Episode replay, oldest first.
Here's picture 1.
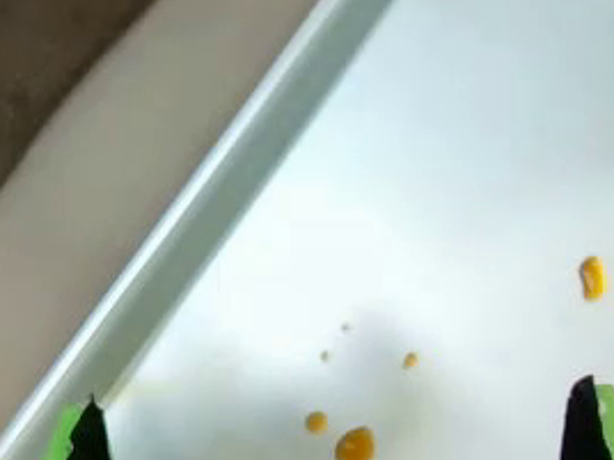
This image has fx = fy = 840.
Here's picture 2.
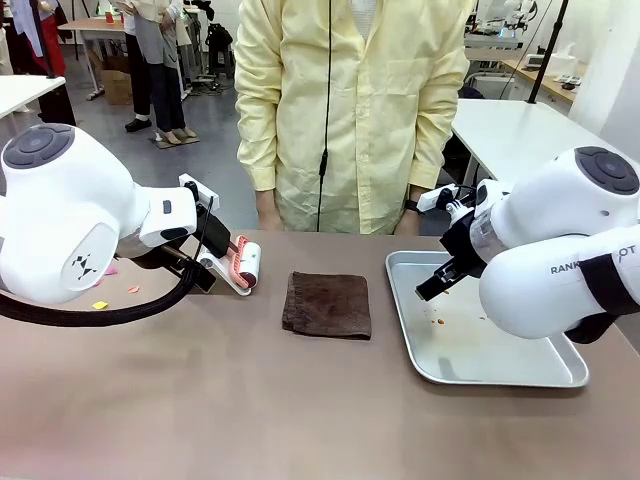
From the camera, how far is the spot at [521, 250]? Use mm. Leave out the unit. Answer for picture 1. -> 259
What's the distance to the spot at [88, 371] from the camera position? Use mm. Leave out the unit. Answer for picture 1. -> 220
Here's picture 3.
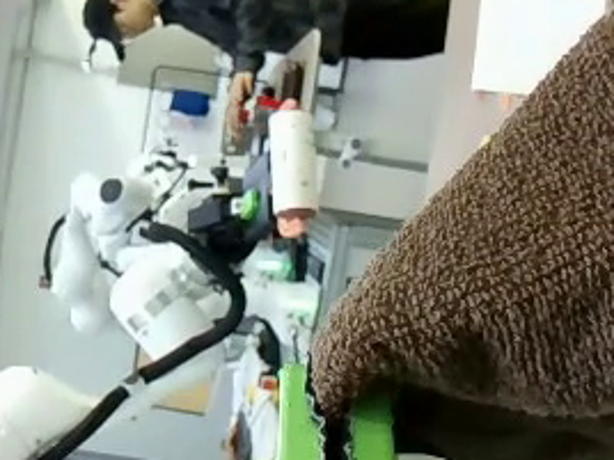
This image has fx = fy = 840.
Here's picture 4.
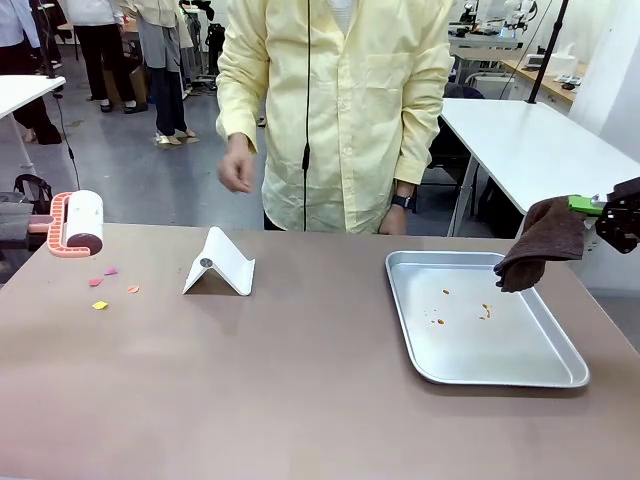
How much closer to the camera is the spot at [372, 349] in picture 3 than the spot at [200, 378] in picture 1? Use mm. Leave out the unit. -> 120
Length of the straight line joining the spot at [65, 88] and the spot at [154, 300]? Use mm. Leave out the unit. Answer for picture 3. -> 4669
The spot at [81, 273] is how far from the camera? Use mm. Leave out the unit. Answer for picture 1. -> 239
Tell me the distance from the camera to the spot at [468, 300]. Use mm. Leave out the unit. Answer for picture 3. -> 115
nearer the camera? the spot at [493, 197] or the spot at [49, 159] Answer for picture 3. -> spot at [493, 197]
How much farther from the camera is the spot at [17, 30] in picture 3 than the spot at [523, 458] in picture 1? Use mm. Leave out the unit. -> 4896
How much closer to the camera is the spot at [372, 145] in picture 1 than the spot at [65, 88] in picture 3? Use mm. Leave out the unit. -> 5108
